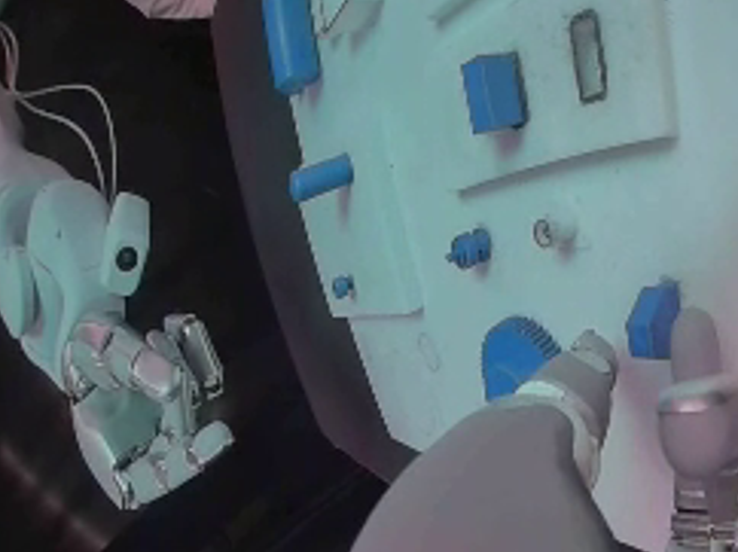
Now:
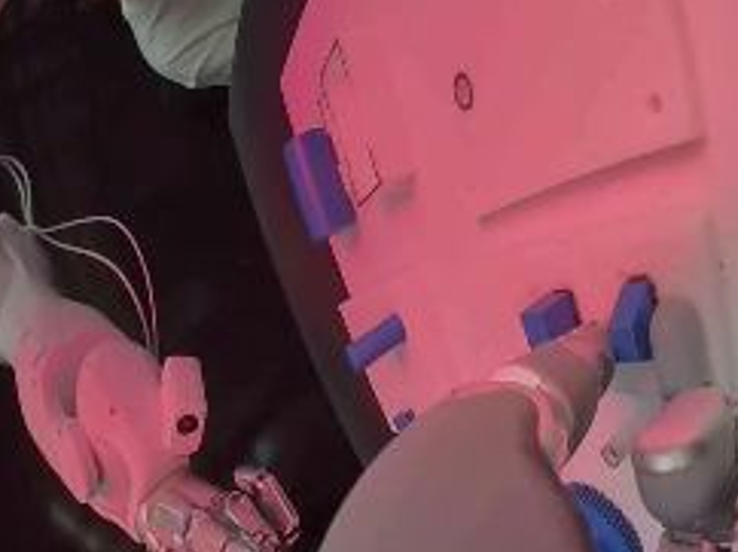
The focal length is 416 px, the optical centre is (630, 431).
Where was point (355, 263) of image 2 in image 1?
[312, 121]
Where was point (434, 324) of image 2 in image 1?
[382, 160]
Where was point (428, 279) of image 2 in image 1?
[381, 108]
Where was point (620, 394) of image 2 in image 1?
[557, 174]
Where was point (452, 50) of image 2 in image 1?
out of view
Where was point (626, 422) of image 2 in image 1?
[562, 210]
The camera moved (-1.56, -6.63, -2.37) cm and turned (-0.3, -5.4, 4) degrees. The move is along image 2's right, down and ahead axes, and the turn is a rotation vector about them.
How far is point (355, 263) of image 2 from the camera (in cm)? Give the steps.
Match in image 1: (312, 121)
Lens distortion: too large to triangulate
Depth by eye ≈ 26.9 cm
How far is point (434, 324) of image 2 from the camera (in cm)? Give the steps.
Match in image 1: (382, 160)
Lens distortion: too large to triangulate
Depth by eye ≈ 22.9 cm
